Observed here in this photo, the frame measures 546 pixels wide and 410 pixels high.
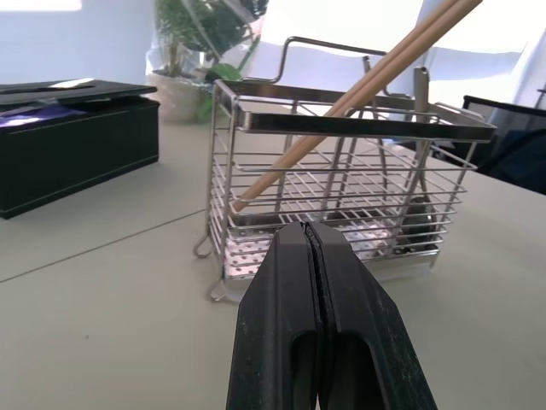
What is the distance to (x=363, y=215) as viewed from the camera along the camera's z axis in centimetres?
31.2

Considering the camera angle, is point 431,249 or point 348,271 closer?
point 348,271

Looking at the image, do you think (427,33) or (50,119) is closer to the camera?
(427,33)

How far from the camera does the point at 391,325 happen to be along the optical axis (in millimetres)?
62

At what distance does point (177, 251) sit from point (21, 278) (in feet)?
0.364

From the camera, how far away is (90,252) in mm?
273

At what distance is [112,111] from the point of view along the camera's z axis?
352mm

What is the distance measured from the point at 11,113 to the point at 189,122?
0.340 m

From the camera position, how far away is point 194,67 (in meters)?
0.580

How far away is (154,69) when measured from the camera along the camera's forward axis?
0.575 metres

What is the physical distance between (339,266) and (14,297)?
24.3cm

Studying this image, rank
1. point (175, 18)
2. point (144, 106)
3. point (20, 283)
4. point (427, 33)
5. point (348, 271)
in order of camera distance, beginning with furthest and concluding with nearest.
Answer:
point (175, 18) → point (144, 106) → point (20, 283) → point (427, 33) → point (348, 271)

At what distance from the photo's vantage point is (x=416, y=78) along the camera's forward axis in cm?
24.4

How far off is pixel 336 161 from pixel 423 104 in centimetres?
9.0

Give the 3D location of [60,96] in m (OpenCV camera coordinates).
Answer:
(-0.199, -0.104, 0.311)

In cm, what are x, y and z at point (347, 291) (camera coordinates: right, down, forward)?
(1.5, 1.7, 6.6)

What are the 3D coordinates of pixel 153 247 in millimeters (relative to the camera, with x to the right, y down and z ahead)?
(-103, 35, 289)

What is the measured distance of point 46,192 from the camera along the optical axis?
31.2 centimetres

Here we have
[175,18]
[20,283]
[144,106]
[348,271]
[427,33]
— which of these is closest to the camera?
[348,271]

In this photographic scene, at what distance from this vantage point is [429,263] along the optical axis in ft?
1.022

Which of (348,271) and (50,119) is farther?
(50,119)

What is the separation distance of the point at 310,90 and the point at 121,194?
0.233 m
